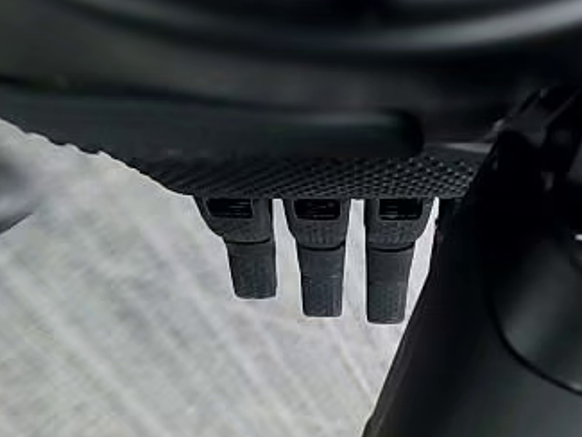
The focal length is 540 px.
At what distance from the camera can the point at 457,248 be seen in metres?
0.066

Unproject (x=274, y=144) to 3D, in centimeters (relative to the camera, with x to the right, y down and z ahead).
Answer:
(-0.2, -0.8, 6.5)

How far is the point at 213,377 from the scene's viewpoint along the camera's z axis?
2.519 feet

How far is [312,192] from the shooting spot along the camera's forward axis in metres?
0.105

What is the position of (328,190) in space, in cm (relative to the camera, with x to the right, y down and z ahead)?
(0.7, -0.5, 10.1)

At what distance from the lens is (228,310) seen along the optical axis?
77.7cm

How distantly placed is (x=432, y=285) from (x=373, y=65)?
0.101ft

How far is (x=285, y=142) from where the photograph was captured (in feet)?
0.208

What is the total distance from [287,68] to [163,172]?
0.171 feet

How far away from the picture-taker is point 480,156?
3.24 inches

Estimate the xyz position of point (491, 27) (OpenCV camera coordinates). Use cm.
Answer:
(1.7, -1.6, 4.7)

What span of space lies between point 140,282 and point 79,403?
16.2 cm

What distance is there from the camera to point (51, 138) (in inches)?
2.83

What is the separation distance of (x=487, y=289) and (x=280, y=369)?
2.616ft

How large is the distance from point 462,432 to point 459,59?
4.3 centimetres

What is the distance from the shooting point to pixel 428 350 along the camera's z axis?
0.067 meters

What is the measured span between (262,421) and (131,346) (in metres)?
0.238

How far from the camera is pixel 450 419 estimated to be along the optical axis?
0.064 metres
